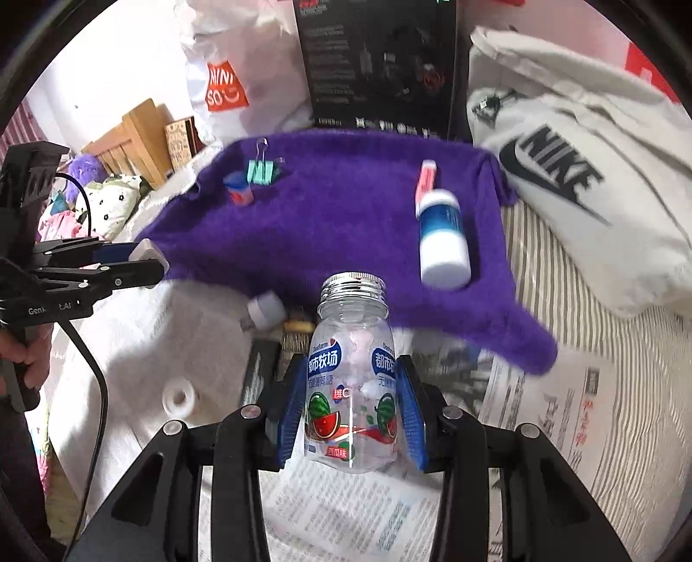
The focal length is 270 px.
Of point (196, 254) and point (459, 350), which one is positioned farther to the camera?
point (196, 254)

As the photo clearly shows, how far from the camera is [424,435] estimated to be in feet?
0.23

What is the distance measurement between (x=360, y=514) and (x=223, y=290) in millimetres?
206

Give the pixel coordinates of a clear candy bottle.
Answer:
(353, 381)

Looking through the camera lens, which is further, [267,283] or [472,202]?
[472,202]

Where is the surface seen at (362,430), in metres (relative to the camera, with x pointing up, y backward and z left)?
(-0.049, -0.087, -0.004)

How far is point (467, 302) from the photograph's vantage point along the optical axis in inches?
5.83

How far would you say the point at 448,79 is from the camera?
22.5 cm

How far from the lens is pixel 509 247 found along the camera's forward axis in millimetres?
214

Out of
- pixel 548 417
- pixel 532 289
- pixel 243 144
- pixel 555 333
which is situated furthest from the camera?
pixel 243 144

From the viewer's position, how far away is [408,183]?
0.26 m

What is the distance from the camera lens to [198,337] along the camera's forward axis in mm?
195

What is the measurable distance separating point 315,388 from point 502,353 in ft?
0.42

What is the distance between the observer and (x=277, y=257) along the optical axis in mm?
224

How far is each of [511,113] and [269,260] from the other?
296 mm

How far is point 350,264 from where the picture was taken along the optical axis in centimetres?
21.1

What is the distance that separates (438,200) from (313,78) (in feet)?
0.94

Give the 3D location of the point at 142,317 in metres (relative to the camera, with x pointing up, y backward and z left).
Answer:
(-0.023, -0.211, 0.215)
